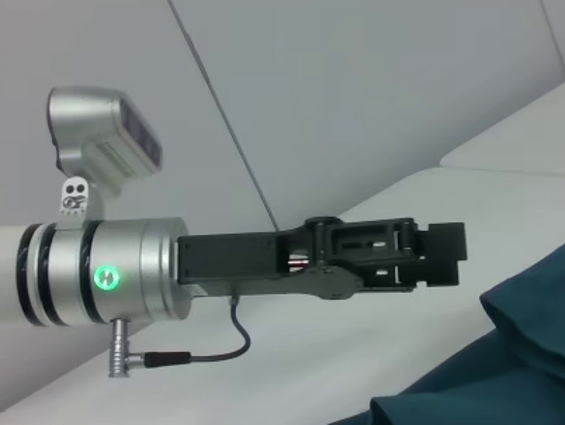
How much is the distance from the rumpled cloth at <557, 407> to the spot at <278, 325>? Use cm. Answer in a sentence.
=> A string stretched from the rumpled cloth at <557, 407> to the spot at <278, 325> would measure 29.6 centimetres.
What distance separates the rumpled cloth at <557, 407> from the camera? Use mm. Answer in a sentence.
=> From where the picture was taken, the rumpled cloth at <557, 407> is about 409 millimetres away.
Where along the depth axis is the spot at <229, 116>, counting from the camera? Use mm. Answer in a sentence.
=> Relative to the camera, the spot at <229, 116> sits at a depth of 866 millimetres.
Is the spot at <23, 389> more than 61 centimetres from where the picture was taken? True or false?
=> true
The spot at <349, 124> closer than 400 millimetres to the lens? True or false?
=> false
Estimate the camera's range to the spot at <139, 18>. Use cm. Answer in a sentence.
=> The spot at <139, 18> sits 82.3 centimetres from the camera.
